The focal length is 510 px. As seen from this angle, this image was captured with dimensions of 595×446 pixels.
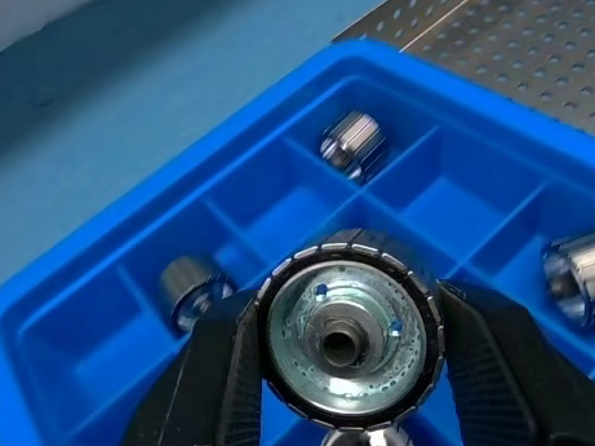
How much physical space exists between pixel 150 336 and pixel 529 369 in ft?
0.647

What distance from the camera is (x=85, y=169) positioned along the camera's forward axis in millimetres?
327

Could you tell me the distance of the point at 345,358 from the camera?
9.9 centimetres

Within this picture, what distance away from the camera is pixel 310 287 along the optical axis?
0.102m

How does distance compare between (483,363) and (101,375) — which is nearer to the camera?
(483,363)

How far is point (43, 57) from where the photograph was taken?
0.417 metres

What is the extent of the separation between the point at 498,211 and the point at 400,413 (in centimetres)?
16.0

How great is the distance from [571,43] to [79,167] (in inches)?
12.36

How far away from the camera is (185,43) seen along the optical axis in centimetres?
38.4

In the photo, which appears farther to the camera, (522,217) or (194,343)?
(522,217)

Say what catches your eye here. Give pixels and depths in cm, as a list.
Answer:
- roller [349, 343]: 10.0 cm

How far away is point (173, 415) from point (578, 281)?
0.162 metres

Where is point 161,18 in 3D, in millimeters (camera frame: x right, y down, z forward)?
(-107, -162, 409)

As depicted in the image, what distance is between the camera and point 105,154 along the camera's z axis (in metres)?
0.332

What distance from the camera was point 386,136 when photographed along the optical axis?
261mm

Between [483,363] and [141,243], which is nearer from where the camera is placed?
[483,363]

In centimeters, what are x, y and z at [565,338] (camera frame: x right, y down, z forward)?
(8.9, 3.8, 16.8)

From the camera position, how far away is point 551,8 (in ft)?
1.079
